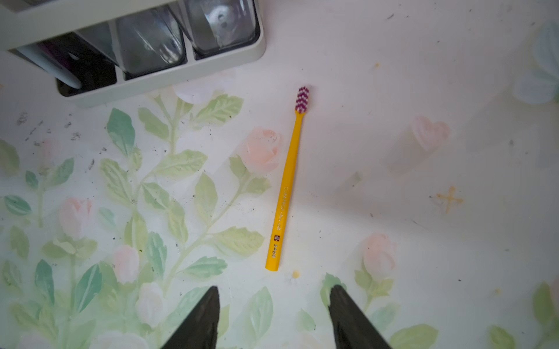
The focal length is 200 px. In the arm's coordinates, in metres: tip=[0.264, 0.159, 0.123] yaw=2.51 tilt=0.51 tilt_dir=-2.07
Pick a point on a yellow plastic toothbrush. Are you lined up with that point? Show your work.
Yellow plastic toothbrush: pixel (278, 230)
Where the gripper would land: (282, 239)
Gap right in the picture ~ -0.005 m
Gap up in the picture ~ 0.008 m
Picture right, in the arm's axes = (cos(yaw), sin(yaw)) = (cos(2.51), sin(2.51)) = (-0.807, 0.590)
Picture up, in the arm's axes = (-sin(yaw), cos(yaw)) = (-0.590, -0.807)
Move = gap right * picture right + gap up * picture up = -0.005 * (-0.807, 0.590) + 0.008 * (-0.590, -0.807) = (-0.001, -0.009) m
New position = tip + move = (0.264, 0.159) + (-0.001, -0.009) = (0.263, 0.150) m
Length of the move = sqrt((-0.001)**2 + (-0.009)**2) = 0.009 m
Lined up (within 0.02 m)? 0.009 < 0.02, so yes
